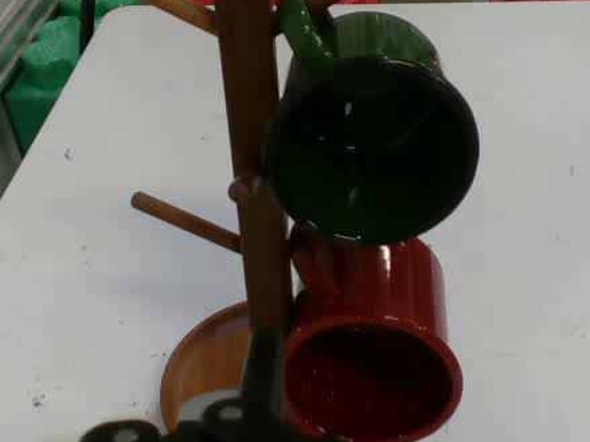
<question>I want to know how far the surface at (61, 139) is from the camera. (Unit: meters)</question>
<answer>0.762 meters</answer>
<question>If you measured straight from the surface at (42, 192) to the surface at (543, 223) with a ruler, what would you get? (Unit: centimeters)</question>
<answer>41.8 centimeters</answer>
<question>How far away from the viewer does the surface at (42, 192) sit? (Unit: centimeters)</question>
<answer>70.3 centimeters</answer>
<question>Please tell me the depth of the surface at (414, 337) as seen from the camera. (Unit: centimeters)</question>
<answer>49.5 centimeters</answer>
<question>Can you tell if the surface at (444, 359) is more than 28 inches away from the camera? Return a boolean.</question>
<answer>False</answer>
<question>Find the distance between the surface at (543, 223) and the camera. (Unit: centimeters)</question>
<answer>63.9 centimeters</answer>
